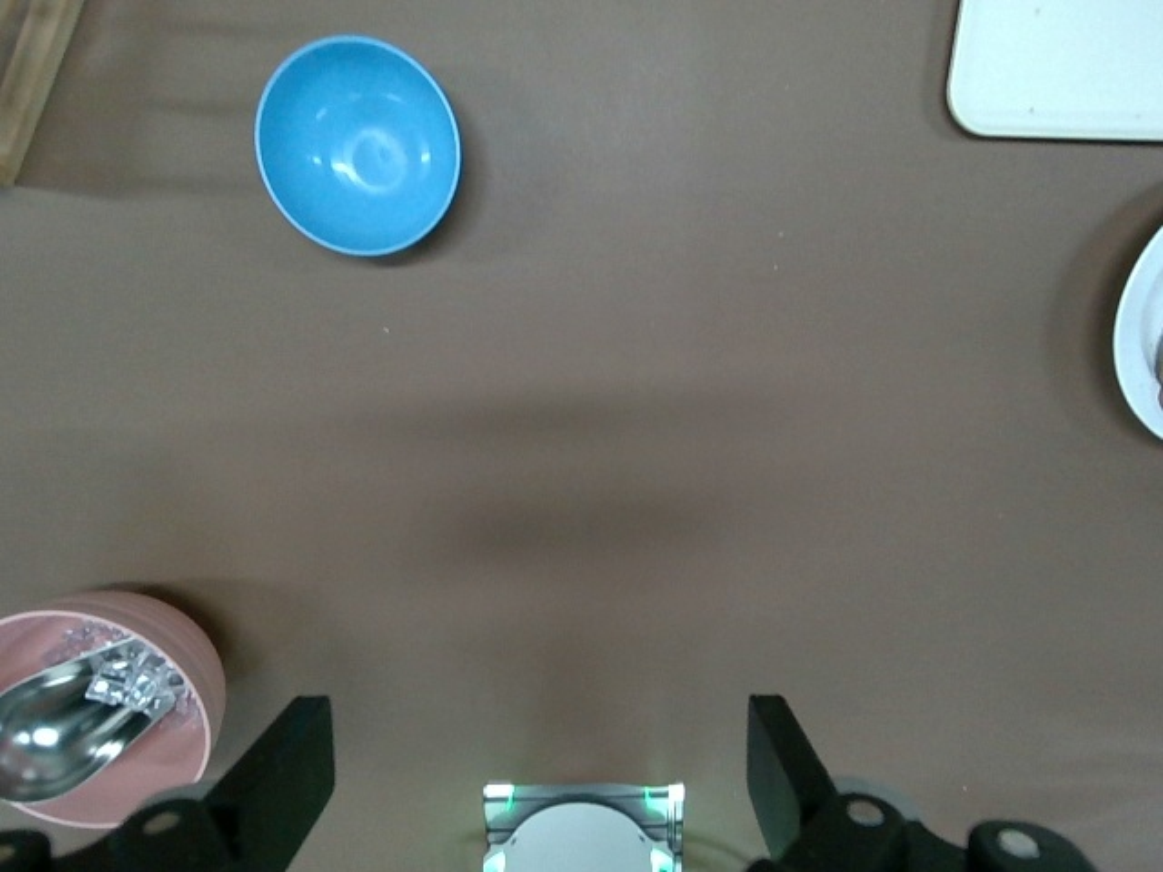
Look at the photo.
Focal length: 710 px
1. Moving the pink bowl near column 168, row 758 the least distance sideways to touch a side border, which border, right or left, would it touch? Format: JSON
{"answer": "left"}
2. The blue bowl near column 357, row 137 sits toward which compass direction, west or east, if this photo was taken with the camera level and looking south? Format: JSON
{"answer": "east"}
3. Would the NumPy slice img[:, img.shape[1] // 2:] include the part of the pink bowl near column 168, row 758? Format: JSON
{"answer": "no"}
